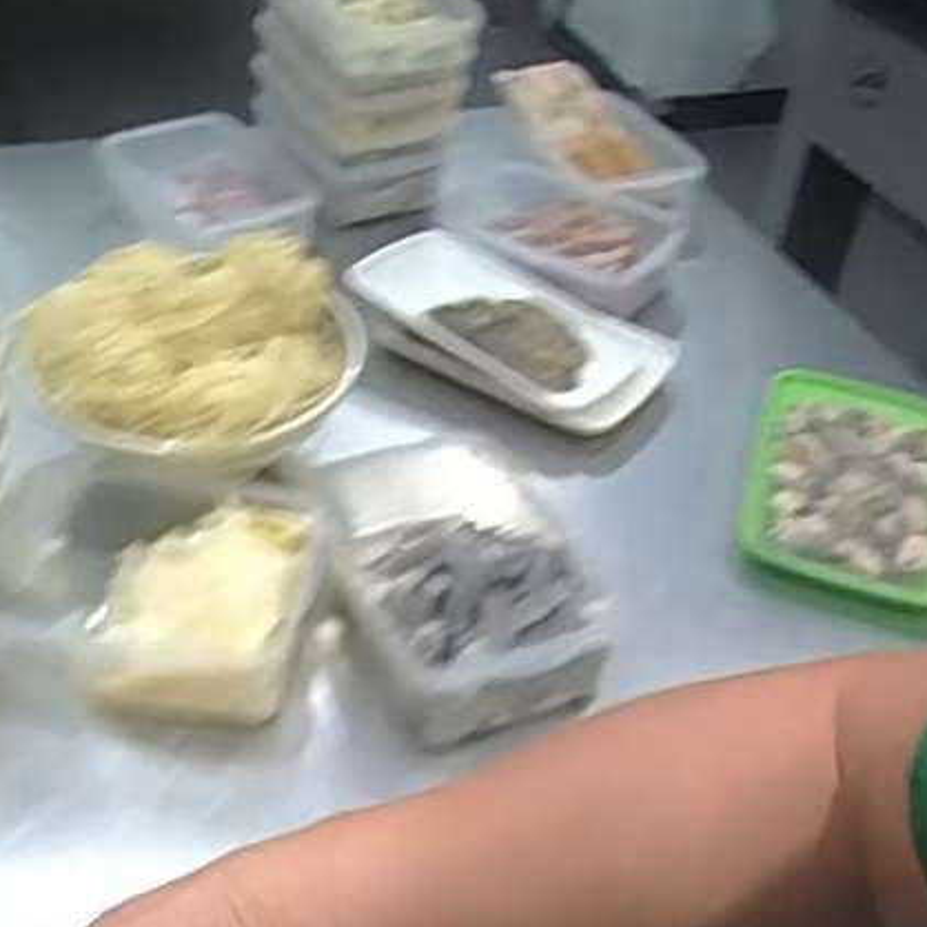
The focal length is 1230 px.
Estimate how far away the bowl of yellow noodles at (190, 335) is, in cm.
78.0
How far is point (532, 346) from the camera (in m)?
0.91
